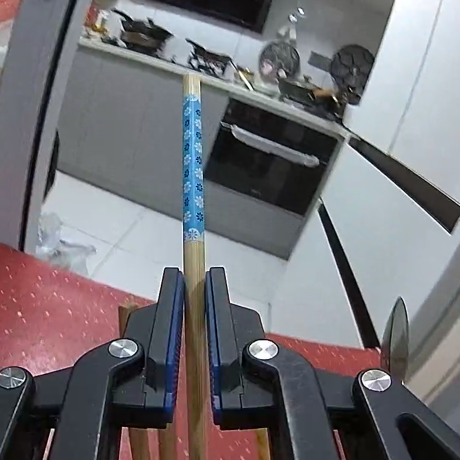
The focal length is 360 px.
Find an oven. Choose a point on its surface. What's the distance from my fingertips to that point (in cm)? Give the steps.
Where the fingertips would meet: pixel (194, 279), depth: about 13.1 cm
Oven: pixel (264, 156), depth: about 178.9 cm
Ahead = object depth - fingertip depth = 178.9 - 13.1 = 165.8 cm
Right of the fingertips: about 34.8 cm
Down from the fingertips: about -18.0 cm
Straight-line distance = sqrt(ahead^2 + right^2 + down^2) = sqrt(165.8^2 + 34.8^2 + (-18.0)^2) = 170.4 cm
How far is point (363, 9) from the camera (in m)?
1.912
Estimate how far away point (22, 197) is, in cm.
44.1
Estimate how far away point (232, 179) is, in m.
1.854
